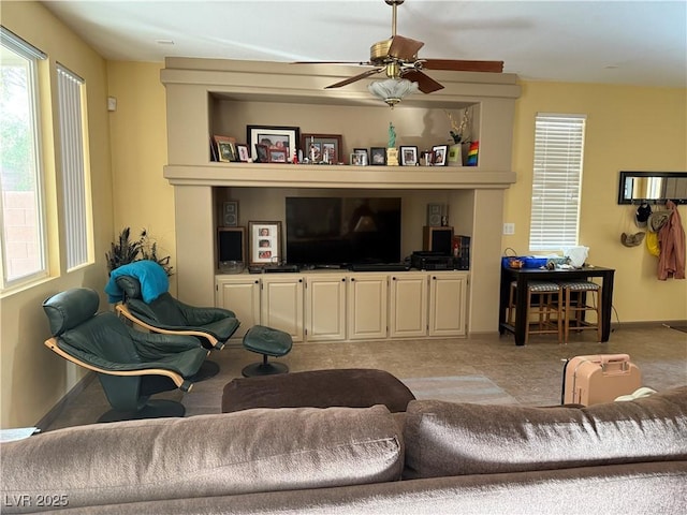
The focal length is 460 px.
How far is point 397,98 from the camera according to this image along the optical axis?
2.99m

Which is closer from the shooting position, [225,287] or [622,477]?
[622,477]

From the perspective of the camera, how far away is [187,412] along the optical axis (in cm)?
325

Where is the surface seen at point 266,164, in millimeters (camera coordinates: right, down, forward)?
(-758, -917, 4559)

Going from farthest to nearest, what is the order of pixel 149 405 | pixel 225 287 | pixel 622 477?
1. pixel 225 287
2. pixel 149 405
3. pixel 622 477

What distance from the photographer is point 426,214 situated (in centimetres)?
550

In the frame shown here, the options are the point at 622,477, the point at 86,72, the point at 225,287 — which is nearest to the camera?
the point at 622,477

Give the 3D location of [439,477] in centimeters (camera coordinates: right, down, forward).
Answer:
(24, 55, 116)

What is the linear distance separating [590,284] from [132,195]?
4.84 meters

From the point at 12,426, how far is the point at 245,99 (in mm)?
3484

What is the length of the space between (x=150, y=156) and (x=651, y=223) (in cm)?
559

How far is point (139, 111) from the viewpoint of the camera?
14.5ft

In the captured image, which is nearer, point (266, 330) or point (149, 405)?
point (149, 405)

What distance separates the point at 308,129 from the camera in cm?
504

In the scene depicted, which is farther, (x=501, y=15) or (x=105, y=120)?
(x=105, y=120)

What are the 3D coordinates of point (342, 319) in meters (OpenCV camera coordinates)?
(-0.01, 0.65, 4.86)

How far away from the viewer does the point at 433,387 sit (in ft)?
12.2

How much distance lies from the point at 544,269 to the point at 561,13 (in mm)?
2530

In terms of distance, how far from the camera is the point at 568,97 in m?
5.12

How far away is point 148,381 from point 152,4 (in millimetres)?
2529

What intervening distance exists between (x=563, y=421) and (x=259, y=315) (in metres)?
3.75

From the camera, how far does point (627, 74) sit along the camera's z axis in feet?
15.7

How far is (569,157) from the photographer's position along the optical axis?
5266 millimetres
